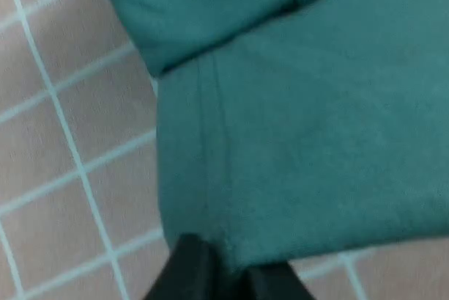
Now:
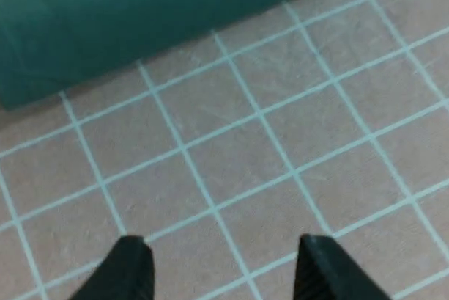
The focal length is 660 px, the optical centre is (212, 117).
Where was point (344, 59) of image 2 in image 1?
out of view
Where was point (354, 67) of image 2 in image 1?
out of view
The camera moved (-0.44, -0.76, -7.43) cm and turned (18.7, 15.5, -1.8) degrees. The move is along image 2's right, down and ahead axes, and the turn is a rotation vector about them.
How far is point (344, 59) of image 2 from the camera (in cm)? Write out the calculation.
Same point in image 1: out of view, so can't triangulate
Estimated depth ≈ 39.0 cm
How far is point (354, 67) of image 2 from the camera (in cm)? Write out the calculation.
Same point in image 1: out of view, so can't triangulate
Estimated depth ≈ 38.8 cm
